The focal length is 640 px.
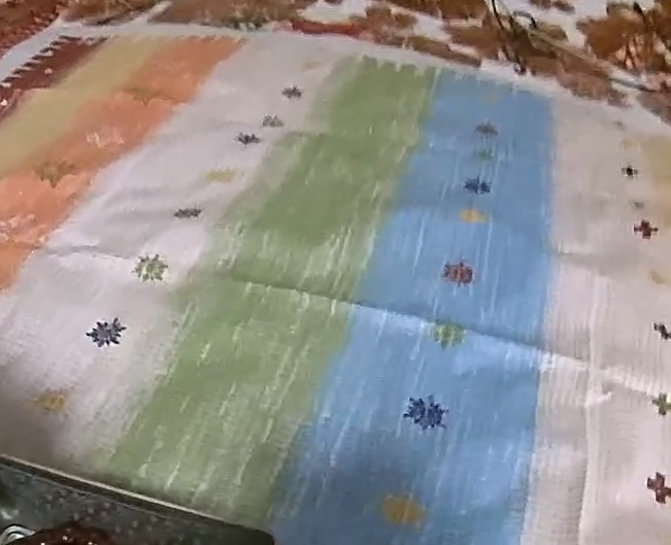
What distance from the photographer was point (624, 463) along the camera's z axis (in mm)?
311

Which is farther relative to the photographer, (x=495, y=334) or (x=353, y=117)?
(x=353, y=117)

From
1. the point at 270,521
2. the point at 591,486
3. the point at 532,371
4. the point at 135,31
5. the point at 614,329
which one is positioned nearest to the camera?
the point at 270,521

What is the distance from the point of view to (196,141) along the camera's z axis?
532mm

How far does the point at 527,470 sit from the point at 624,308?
6.30 inches

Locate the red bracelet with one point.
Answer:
[72,544]

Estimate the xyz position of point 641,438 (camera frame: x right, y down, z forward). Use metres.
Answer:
(0.178, 0.086, 0.325)

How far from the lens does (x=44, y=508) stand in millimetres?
232

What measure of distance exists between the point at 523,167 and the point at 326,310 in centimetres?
25.7

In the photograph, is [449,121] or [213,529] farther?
[449,121]

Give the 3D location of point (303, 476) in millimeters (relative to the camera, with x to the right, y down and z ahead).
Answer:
(-15, 98, 296)

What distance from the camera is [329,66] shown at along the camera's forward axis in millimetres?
668

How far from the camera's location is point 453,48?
0.744m

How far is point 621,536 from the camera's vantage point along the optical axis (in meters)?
0.275

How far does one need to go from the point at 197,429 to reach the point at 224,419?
0.049 feet

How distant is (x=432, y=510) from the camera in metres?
0.284

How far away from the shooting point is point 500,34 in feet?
2.638

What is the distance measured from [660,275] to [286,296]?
27.9 cm
